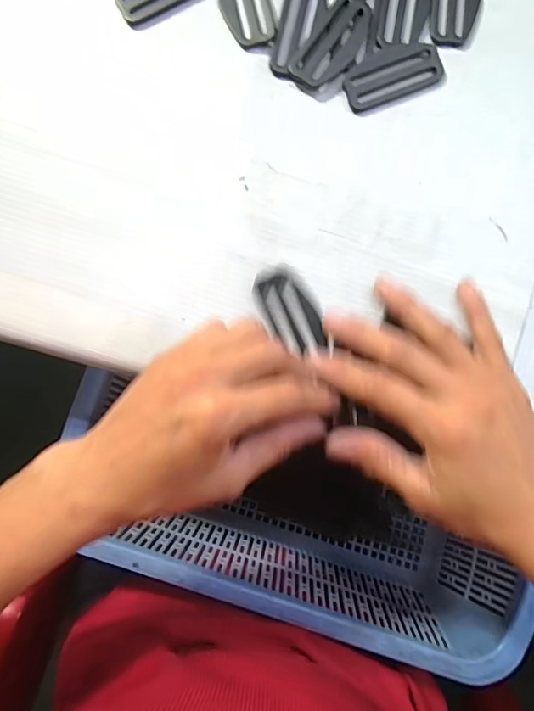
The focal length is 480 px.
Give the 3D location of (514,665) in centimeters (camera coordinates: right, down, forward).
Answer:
(16.8, 21.0, 32.3)

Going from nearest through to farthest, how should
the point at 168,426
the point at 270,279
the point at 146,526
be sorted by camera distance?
the point at 168,426, the point at 270,279, the point at 146,526

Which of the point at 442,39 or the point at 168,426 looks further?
the point at 442,39

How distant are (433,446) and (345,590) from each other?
21.0 centimetres

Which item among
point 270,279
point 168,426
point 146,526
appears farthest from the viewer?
point 146,526

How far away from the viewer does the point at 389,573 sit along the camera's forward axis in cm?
42.2

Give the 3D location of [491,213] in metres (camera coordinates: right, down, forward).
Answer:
(0.132, -0.083, 0.268)

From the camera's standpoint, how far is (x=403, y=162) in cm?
27.1

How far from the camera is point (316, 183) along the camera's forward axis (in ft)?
0.891

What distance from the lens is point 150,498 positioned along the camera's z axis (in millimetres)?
215

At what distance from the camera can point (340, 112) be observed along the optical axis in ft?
0.892

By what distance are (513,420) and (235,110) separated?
0.229 m

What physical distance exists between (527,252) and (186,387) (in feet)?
0.683

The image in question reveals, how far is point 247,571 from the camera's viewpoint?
365mm

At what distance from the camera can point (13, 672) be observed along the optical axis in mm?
404

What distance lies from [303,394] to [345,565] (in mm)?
264

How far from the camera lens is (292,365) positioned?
0.233 m

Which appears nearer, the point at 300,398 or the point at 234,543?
the point at 300,398

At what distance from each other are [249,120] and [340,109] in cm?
5.4

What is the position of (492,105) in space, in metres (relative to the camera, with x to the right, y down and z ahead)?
(0.134, -0.149, 0.269)

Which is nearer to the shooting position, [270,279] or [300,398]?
[300,398]

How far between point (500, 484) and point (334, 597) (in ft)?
0.658

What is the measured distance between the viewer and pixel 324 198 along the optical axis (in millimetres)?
271
